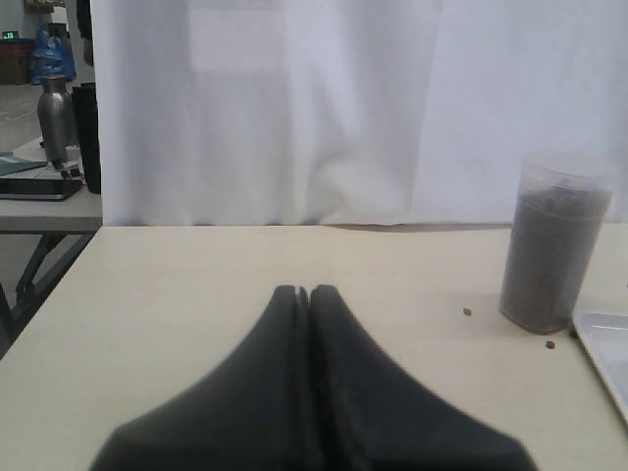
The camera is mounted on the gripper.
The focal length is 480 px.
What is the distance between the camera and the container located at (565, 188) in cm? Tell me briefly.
Measured from the camera, the container located at (565, 188) is 44.2 cm away.
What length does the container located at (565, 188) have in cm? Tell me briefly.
In real life, the container located at (565, 188) is about 18.5 cm long.
